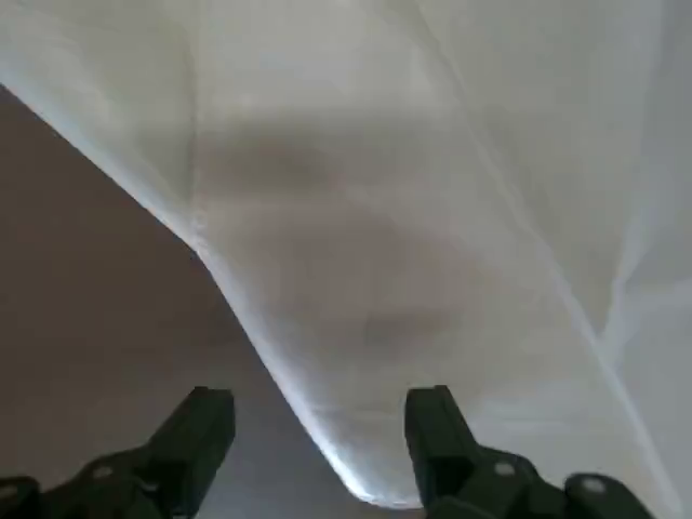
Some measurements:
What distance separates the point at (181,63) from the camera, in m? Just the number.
0.18

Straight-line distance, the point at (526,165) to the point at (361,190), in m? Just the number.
0.08

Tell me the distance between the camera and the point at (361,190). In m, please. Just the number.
0.21

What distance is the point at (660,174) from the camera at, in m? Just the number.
0.22

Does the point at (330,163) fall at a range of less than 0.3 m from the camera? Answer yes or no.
Yes.

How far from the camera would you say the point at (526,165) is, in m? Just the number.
0.21

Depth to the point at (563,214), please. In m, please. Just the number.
0.22

